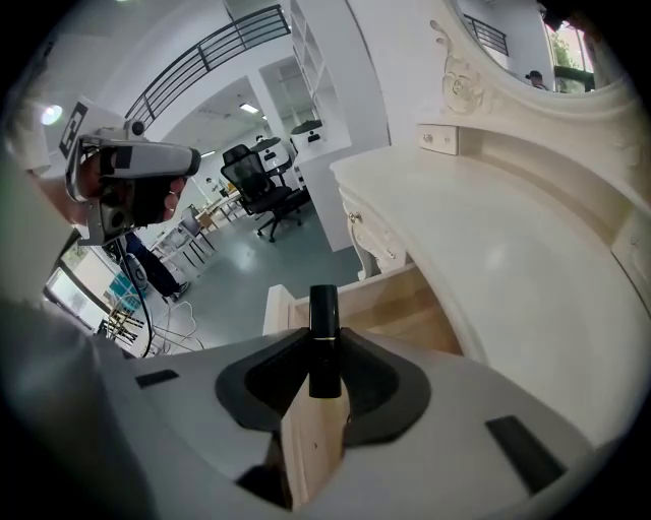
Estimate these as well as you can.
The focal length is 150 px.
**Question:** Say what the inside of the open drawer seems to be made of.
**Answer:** It seems to be made of light-coloured wood.

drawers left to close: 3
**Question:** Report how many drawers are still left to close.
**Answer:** 3 drawers

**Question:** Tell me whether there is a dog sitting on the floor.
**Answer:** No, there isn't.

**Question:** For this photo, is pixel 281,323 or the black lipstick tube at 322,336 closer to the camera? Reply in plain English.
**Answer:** The black lipstick tube at 322,336 is nearer the lens.

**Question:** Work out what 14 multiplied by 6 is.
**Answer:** 84

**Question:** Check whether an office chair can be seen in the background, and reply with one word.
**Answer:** Yes

